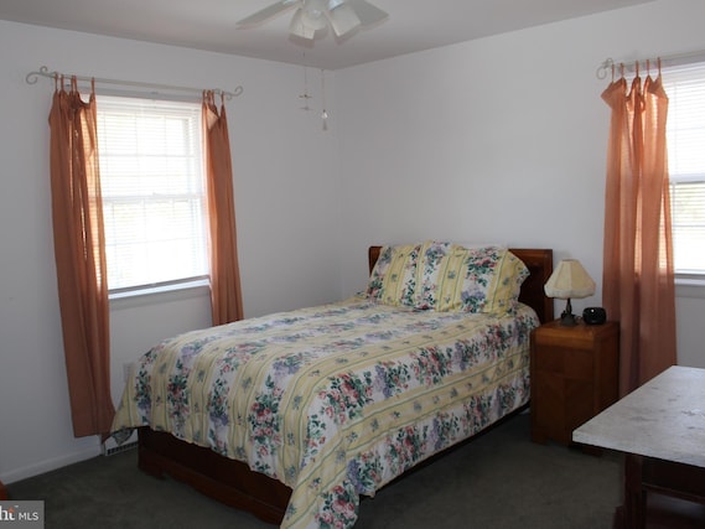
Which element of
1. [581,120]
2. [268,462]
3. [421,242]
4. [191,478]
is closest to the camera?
[268,462]

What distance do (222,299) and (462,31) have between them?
2213 millimetres

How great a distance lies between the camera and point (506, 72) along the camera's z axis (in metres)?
4.04

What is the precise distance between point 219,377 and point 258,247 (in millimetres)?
1766

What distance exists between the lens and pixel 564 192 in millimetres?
3844

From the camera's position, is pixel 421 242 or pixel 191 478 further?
pixel 421 242

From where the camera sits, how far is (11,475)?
11.1ft

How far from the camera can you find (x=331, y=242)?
5.04m

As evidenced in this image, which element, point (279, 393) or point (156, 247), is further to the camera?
point (156, 247)

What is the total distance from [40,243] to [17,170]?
0.39 meters

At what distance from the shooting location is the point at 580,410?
3335mm

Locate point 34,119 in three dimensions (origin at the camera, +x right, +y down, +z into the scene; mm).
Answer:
(-1665, -758, 3415)

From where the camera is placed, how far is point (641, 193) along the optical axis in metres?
3.40

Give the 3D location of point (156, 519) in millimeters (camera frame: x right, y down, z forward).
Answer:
(-863, 1125, 2877)

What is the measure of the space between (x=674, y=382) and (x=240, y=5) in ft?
8.37

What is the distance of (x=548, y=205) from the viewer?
3915 mm

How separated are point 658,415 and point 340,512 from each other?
1.22 meters

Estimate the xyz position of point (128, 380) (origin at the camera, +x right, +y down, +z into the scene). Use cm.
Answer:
(-115, 60, 334)

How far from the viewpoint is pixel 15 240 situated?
3366 mm

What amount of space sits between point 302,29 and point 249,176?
5.87 feet

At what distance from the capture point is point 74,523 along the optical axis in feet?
9.46

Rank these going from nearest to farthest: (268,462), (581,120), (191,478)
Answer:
(268,462) → (191,478) → (581,120)

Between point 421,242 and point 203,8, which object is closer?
point 203,8
